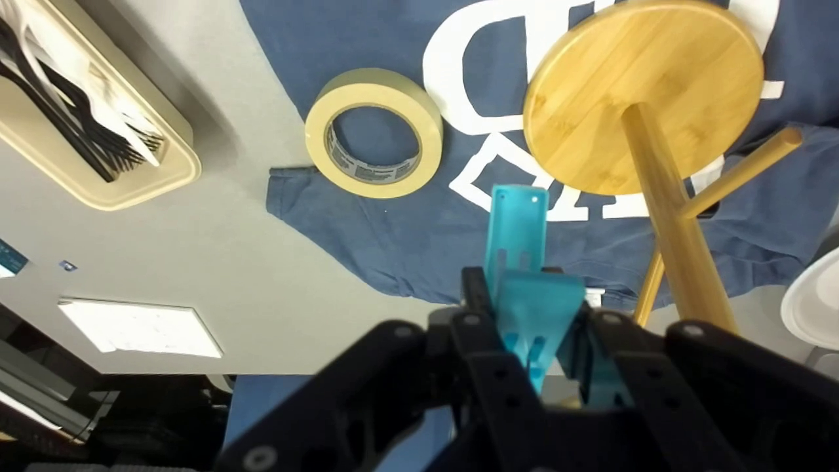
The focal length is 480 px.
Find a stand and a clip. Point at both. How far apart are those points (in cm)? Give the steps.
Stand: at (642, 98), depth ≈ 34.6 cm
Clip: at (517, 229), depth ≈ 16.5 cm
Gap in the image plane ≈ 15.9 cm
Depth gap = 34.6 − 16.5 = 18.1 cm
Total distance = √(gap in the image plane² + depth gap²) = √(15.9² + 18.1²) = 24.1 cm
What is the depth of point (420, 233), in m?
0.502
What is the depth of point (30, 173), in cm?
51.5
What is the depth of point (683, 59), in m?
0.320
